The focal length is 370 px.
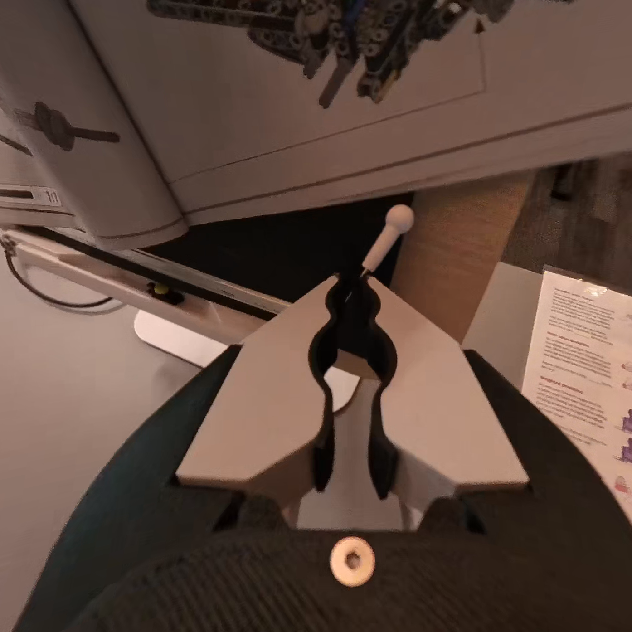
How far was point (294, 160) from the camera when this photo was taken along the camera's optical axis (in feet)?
0.437

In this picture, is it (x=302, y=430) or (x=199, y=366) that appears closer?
(x=302, y=430)

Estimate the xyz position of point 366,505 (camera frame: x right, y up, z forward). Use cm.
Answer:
(3.9, -14.0, 27.0)

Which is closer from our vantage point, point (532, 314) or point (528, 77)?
point (528, 77)

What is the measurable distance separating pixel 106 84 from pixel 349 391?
25.2 centimetres

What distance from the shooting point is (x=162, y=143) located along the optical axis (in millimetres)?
153

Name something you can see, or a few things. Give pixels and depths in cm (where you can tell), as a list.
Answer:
- white stand (178, 337)
- thin white ball-headed pin (391, 236): 13.2 cm

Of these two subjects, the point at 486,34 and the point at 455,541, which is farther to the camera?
the point at 486,34

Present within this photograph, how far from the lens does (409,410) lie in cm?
7.6

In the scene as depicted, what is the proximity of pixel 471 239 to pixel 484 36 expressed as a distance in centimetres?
6.3

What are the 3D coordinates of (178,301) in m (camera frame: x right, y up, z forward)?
(-0.071, 0.007, 0.202)

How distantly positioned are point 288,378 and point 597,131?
0.117m

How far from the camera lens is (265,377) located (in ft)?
0.285

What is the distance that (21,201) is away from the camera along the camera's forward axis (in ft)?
0.750

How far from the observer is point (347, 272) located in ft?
0.500

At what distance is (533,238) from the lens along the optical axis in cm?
131.0

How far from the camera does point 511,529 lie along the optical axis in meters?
0.055

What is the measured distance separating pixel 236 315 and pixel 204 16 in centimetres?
11.9
